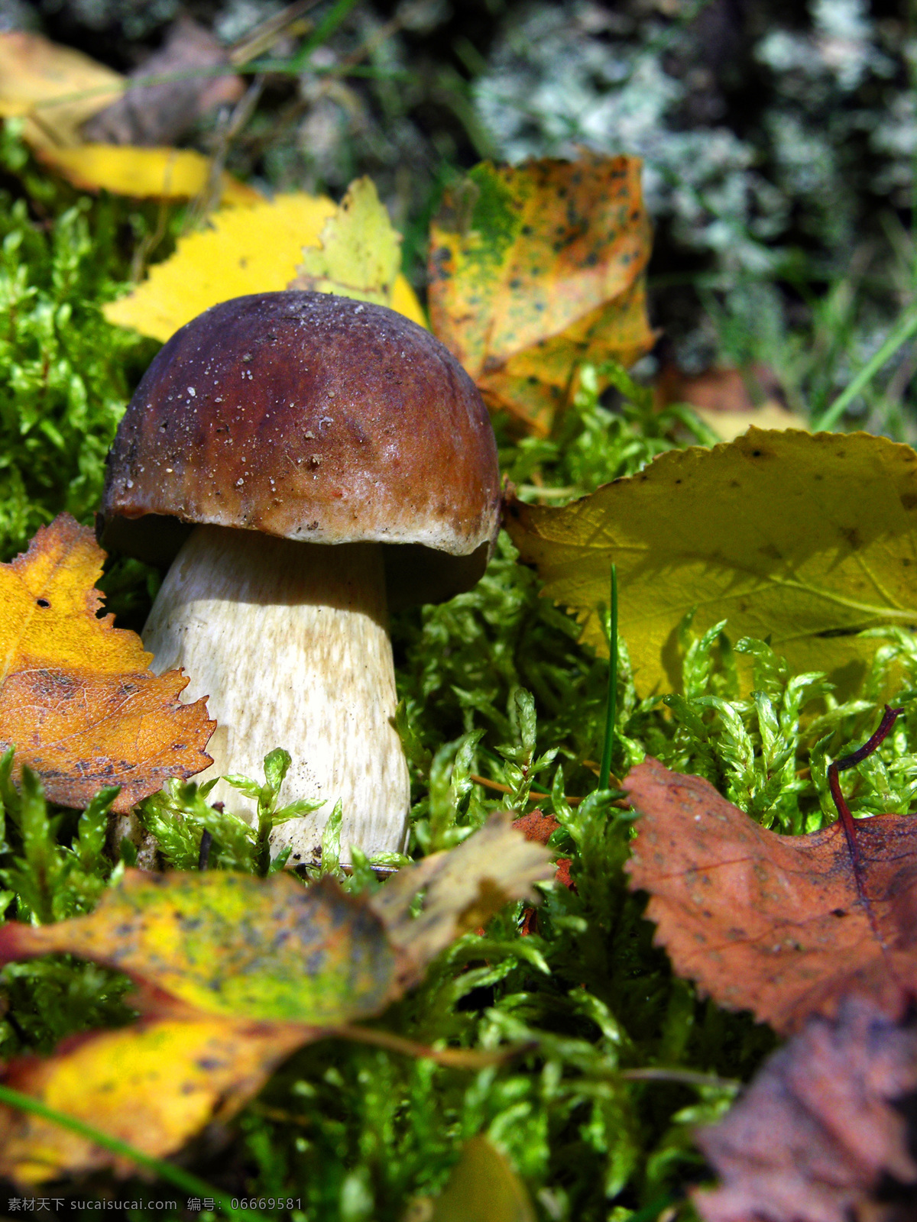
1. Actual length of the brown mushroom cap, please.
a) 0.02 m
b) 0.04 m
b
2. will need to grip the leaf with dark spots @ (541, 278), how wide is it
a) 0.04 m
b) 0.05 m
a
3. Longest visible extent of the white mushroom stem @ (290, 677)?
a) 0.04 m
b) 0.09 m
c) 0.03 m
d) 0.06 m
a
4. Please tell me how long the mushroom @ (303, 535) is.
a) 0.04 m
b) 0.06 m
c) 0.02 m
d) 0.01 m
b
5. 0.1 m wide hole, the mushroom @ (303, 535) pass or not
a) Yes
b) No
a
